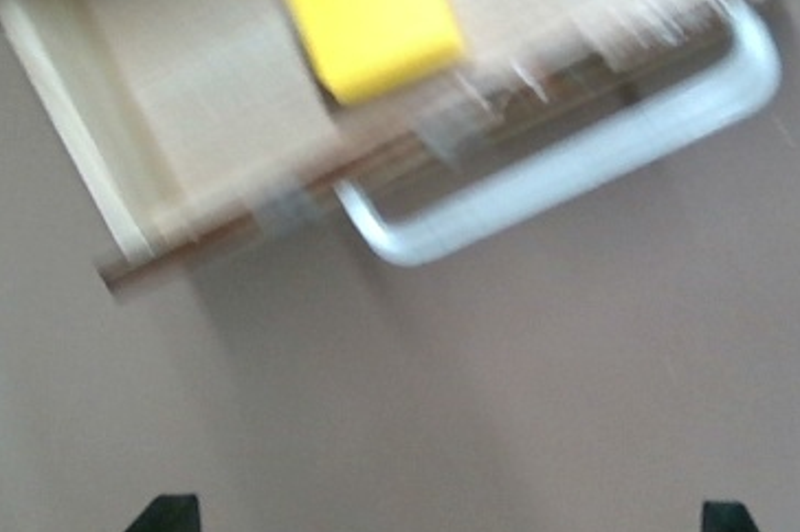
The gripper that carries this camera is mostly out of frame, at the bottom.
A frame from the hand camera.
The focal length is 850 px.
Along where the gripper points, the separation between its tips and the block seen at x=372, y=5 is 14.3 centimetres.
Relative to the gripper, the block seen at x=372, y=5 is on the left.
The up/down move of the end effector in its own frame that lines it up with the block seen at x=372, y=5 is 11.5 centimetres up.
